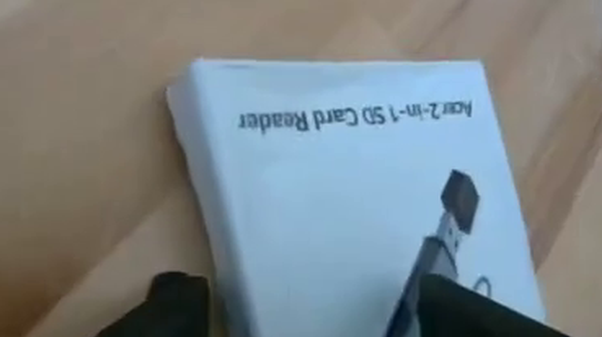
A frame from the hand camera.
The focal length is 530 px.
Q1. Work out which of the spot at pixel (281,131) and the spot at pixel (346,4) is closer to the camera.
A1. The spot at pixel (281,131) is nearer the lens.

Q2. Does the spot at pixel (392,336) fall at a range of less than 5 cm from the camera?
A2. No

Q3. Which one is closer to the lens, the spot at pixel (274,301) or the spot at pixel (271,8), in this image?
A3. The spot at pixel (274,301), I think.

Q4. How far away from the viewer does the spot at pixel (159,295) sit? (in cm)
A4. Looks like 8.8 cm.

